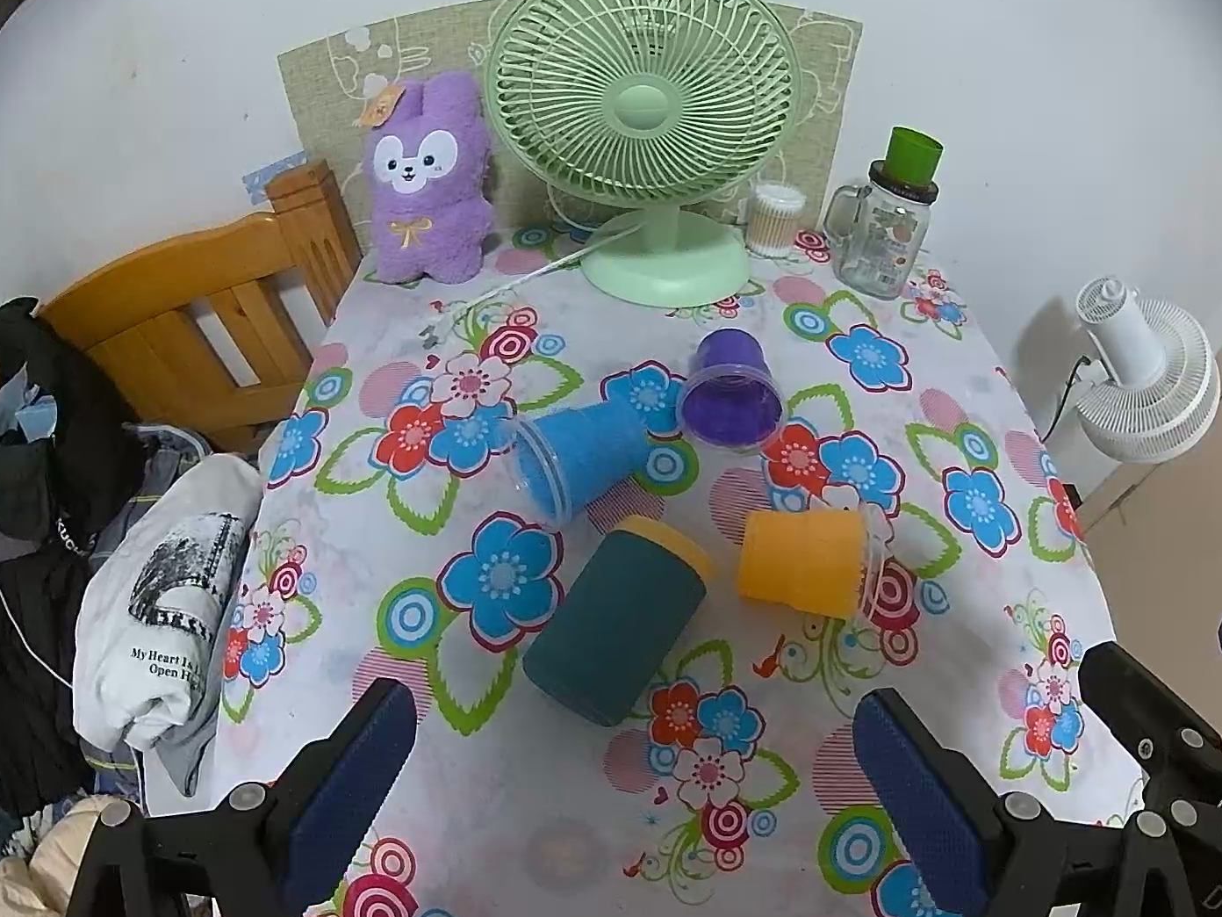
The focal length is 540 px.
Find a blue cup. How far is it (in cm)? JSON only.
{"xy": [570, 454], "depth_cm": 32.1}
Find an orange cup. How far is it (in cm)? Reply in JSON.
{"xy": [803, 561], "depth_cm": 29.6}
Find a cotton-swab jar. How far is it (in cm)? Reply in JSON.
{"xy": [774, 205], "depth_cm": 47.8}
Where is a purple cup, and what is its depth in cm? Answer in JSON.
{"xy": [730, 402], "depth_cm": 41.1}
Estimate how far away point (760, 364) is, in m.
0.366
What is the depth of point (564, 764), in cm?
29.4
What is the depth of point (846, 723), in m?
0.303
